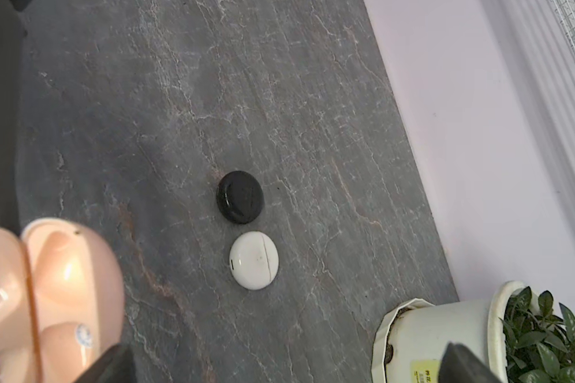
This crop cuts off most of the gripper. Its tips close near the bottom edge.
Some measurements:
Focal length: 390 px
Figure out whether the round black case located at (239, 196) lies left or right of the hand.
The round black case located at (239, 196)? left.
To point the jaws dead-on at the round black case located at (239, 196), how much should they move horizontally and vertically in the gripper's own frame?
Shift 0.045 meters to the left and 0.122 meters down.
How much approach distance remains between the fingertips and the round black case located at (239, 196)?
0.259 meters ahead.
